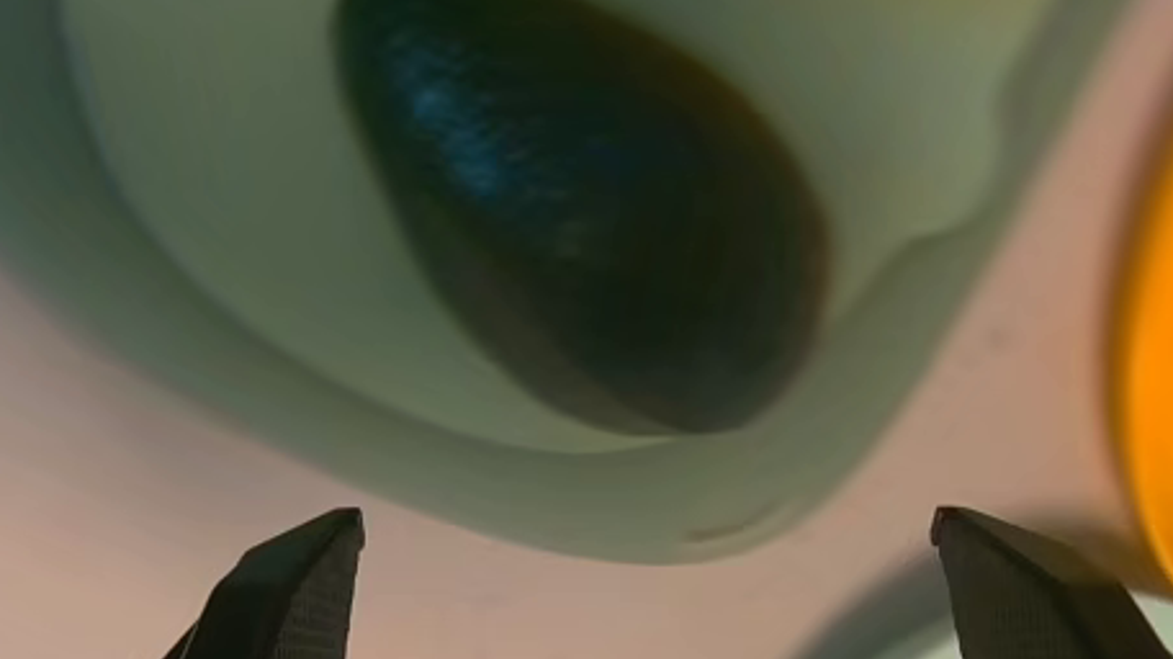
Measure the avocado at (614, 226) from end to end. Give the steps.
Physical size: about 11.6 cm
Edge pixels: (338, 12), (797, 369)
Size in the image = sqrt((797 - 338)^2 + (369 - 12)^2) = 581 px
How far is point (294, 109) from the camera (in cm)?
17.9
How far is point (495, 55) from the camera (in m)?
0.177
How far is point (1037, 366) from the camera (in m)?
0.245
